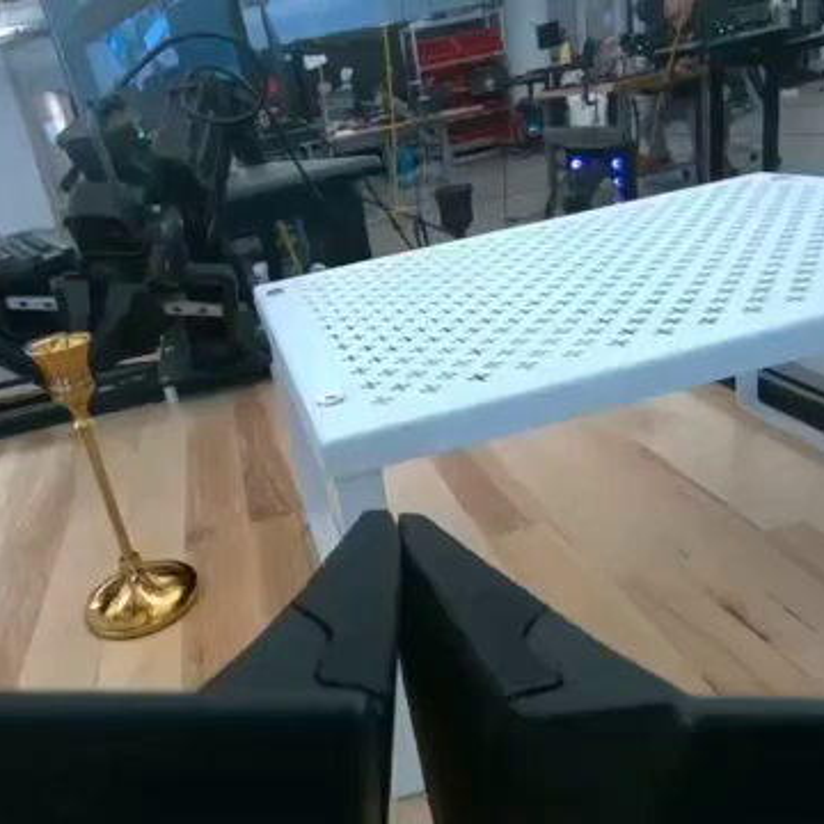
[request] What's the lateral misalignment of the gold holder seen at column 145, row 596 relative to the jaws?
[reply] From here, 0.113 meters left.
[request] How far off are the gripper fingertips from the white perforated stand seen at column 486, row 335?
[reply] Something like 0.180 meters.
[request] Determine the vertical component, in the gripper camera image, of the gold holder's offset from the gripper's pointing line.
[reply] That's 0.186 meters down, gripper frame.
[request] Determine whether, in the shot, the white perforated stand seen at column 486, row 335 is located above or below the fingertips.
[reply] In the shot, the white perforated stand seen at column 486, row 335 is above the fingertips.
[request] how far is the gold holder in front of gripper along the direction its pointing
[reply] Looks like 0.261 meters.
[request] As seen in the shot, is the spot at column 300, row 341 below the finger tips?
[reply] No.
